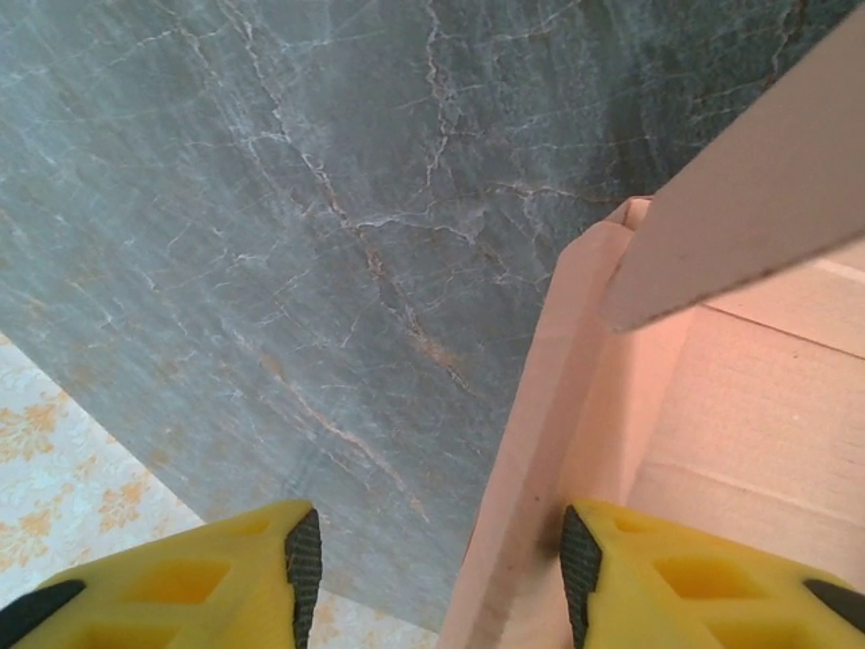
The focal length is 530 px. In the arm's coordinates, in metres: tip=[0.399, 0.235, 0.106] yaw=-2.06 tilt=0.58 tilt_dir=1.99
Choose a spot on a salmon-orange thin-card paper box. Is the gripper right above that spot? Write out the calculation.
Salmon-orange thin-card paper box: at (692, 391)
Spot straight below the gripper: (556, 221)
Offset right in the image ~ 0.043 m
Offset up in the image ~ -0.015 m
Image right, in the arm's axes = (cos(yaw), sin(yaw)) = (cos(-2.06), sin(-2.06)) = (-0.470, -0.883)
Image up, in the arm's axes = (-sin(yaw), cos(yaw)) = (0.883, -0.470)
Move = offset right * image right + offset up * image up = 0.043 * (-0.470, -0.883) + (-0.015) * (0.883, -0.470) = (-0.033, -0.031) m
New position = tip + move = (0.399, 0.235) + (-0.033, -0.031) = (0.366, 0.204) m
Length of the move = sqrt((-0.033)**2 + (-0.031)**2) = 0.045 m
Lined up (within 0.02 m)? 0.045 >= 0.02, so no
